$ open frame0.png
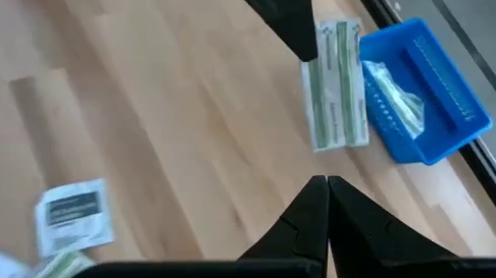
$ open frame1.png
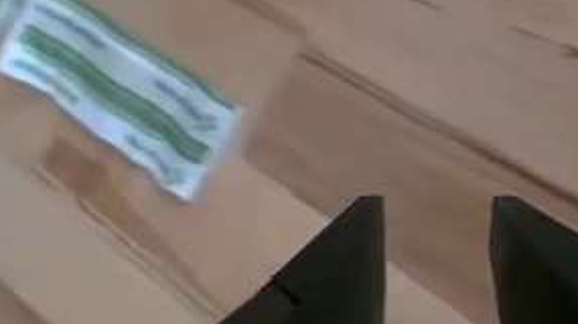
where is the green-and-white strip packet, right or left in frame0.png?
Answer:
right
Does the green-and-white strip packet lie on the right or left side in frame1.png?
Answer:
left
